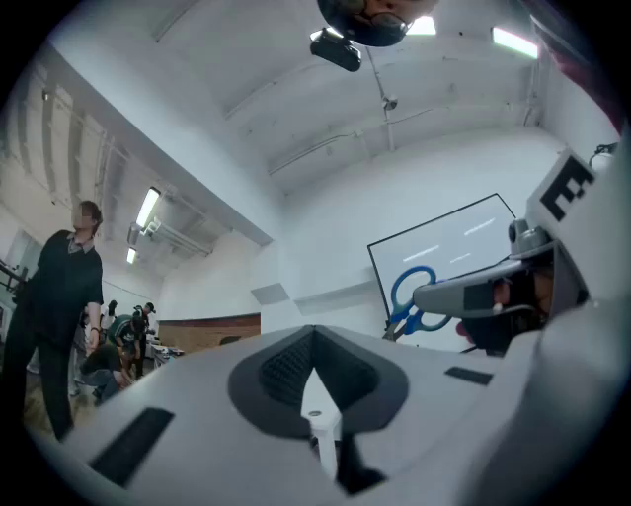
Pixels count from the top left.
[request] Estimate the true distance between point (297, 193) and point (237, 199).
(A) 5.0 m (B) 1.1 m (C) 3.0 m (D) 1.8 m
[reply] (B)
[request] For this image, determine the depth of point (394, 206).
(A) 0.7 m (B) 1.3 m
[reply] (B)
[request] Do you think the scissors near (399, 317) or point (237, 199) is closer to the camera?
(A) point (237, 199) (B) the scissors near (399, 317)
[reply] (B)
